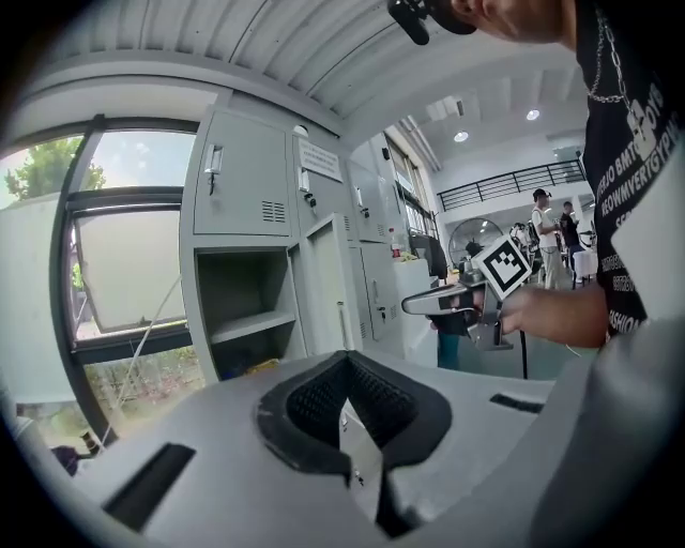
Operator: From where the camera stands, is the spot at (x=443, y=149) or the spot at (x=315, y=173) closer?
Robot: spot at (x=315, y=173)
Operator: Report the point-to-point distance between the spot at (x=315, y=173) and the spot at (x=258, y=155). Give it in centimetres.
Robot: 22.2
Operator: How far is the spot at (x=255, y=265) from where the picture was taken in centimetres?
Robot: 72.1
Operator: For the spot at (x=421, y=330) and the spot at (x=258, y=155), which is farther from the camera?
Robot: spot at (x=421, y=330)
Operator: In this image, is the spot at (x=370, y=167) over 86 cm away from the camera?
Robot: yes
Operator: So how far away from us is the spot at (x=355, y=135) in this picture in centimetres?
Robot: 141.5
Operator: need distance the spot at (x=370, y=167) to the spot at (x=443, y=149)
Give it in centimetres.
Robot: 595.3
